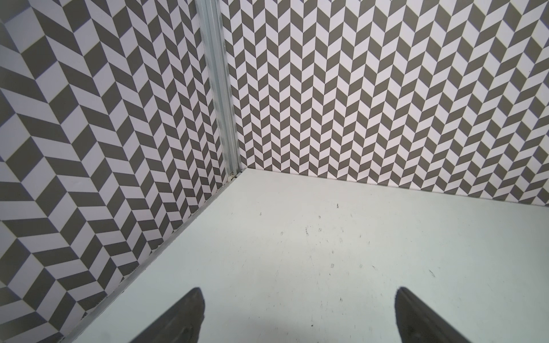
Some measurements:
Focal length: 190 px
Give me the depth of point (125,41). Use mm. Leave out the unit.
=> 256
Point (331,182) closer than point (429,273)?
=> no
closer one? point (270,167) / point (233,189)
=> point (233,189)
